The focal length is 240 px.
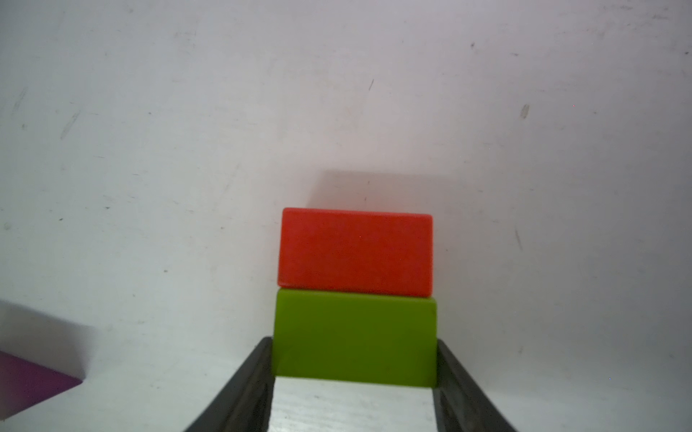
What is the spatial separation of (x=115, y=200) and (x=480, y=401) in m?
0.178

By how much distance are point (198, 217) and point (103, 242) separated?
0.051 m

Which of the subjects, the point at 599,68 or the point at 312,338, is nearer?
the point at 312,338

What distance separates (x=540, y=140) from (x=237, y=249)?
0.528 ft

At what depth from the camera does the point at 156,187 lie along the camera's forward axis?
5.01 inches

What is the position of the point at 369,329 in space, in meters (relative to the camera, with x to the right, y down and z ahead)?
(0.008, 0.038, 0.086)

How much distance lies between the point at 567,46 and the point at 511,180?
76 millimetres

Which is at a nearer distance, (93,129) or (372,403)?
(372,403)

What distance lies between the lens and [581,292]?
0.371ft

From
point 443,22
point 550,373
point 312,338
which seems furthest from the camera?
point 443,22

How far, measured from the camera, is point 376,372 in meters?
0.084

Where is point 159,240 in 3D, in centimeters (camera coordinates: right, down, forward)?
(-9.7, 1.2, 12.4)

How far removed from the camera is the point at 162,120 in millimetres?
132

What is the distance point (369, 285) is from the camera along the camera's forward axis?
3.50 inches

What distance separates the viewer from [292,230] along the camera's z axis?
92 millimetres

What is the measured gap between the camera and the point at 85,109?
0.442 feet

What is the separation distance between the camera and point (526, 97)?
0.125 meters
